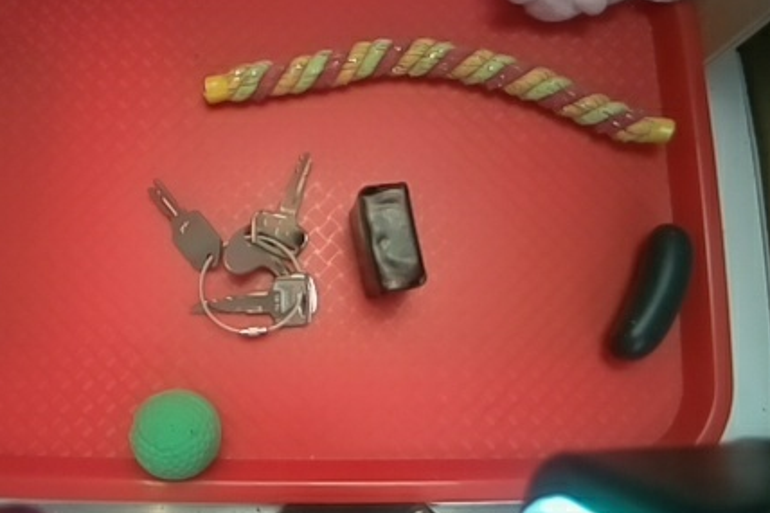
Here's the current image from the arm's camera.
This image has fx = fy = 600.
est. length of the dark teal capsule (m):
0.07
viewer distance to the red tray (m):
0.31
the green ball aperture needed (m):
0.04
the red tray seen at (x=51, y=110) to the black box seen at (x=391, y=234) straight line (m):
0.19
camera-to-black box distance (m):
0.26
